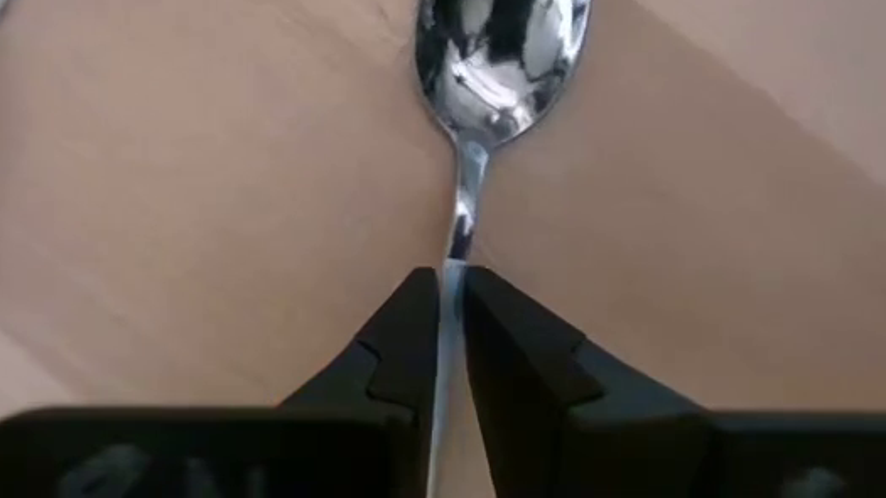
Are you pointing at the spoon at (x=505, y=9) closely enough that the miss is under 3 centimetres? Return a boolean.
false
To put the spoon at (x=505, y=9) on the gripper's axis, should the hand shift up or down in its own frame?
You'd move up.
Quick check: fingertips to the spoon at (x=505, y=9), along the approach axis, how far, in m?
It's 0.016 metres.
